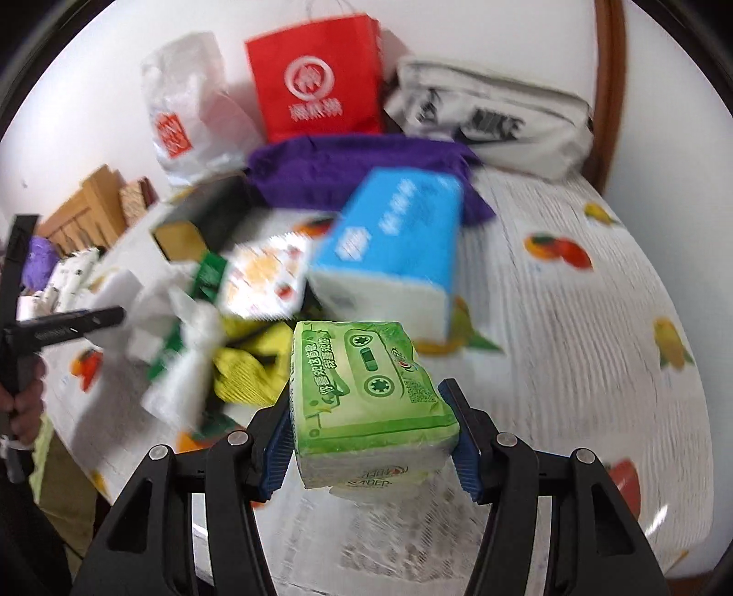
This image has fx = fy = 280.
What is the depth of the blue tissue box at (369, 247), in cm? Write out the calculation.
Physical span ≈ 8.8 cm
Edge pixels: (322, 240), (455, 261)
Span in the image = √((455 − 322)² + (261 − 240)²) = 135 px
Distance from the camera = focal length × physical span ÷ span in the image = 280 × 8.8 ÷ 135 = 18.3 cm
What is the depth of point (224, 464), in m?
0.060
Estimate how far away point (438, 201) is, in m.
0.205
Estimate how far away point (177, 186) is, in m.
0.488
